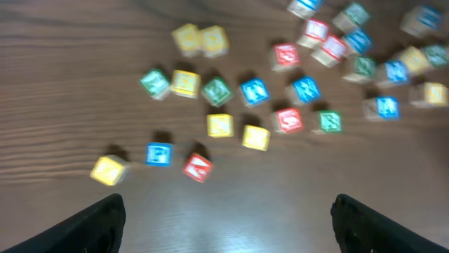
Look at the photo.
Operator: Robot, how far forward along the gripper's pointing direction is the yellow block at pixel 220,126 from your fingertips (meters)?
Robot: 0.219 meters.
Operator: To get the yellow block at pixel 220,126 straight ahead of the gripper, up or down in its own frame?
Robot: Down.
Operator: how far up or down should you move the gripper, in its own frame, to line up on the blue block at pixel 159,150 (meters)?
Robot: Down 0.094 meters.
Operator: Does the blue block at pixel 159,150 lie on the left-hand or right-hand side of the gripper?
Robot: Left.
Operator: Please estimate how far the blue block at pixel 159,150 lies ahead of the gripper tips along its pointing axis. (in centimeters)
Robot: 19.4 centimeters.
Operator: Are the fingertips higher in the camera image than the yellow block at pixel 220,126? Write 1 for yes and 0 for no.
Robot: 0.
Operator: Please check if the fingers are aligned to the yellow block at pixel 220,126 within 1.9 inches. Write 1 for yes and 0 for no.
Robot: 0
